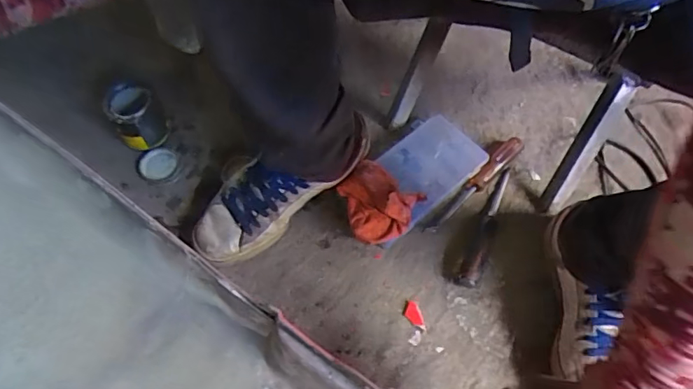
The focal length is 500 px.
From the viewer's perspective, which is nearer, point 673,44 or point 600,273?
point 673,44

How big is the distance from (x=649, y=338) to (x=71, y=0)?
0.512 metres

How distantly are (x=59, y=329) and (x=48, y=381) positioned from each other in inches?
1.72

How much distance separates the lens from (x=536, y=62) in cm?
85.1

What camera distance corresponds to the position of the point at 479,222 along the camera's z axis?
69.2 centimetres

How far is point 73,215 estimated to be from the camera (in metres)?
0.474

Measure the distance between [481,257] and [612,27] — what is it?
33.6cm

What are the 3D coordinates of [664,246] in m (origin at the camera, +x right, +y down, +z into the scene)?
(0.208, 0.034, 0.329)

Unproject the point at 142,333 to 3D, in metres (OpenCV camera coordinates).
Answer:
(-0.193, 0.131, 0.476)

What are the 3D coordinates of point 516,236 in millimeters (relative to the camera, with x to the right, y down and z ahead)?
(235, 59, 697)

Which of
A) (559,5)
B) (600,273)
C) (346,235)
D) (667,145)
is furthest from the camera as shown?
(667,145)

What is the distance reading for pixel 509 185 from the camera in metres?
0.736

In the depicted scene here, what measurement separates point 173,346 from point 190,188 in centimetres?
29.0

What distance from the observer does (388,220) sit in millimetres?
653

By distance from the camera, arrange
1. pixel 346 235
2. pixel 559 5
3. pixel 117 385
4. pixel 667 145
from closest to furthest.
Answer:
1. pixel 559 5
2. pixel 117 385
3. pixel 346 235
4. pixel 667 145

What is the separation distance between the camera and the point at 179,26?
31.09 inches

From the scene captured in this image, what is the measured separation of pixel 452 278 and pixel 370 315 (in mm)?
120

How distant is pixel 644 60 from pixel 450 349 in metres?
0.387

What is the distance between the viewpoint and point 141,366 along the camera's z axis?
1.536 feet

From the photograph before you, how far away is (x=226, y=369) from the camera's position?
48.5 centimetres

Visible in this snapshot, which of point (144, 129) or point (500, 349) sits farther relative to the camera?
point (144, 129)

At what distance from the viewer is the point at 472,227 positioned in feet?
2.267

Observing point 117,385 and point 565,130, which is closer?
point 117,385
